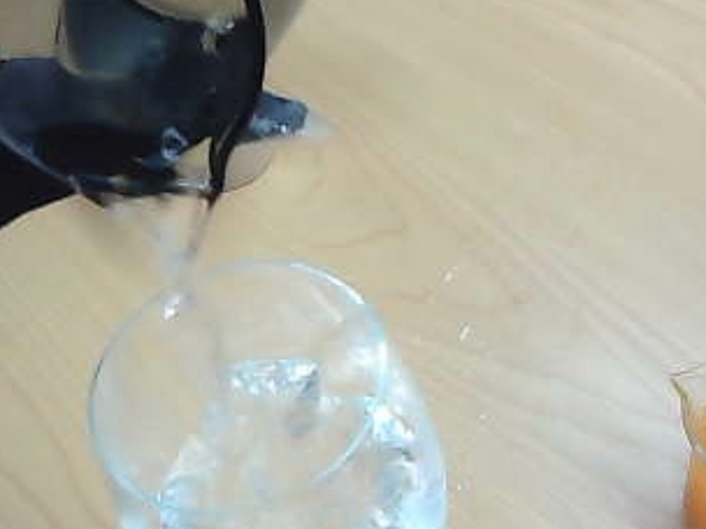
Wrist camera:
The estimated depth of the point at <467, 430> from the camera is 17.0 in.
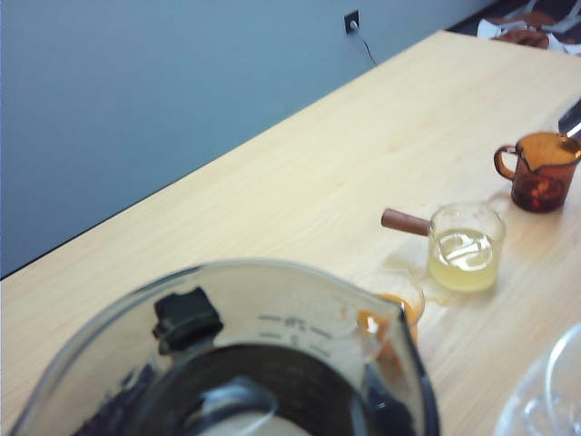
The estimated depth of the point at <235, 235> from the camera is 18.7 in.
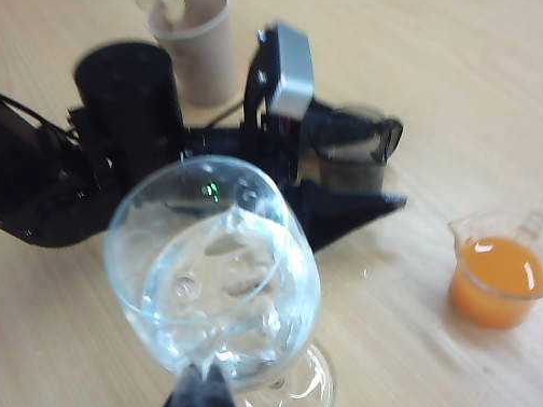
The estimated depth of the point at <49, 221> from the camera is 12.3 in.
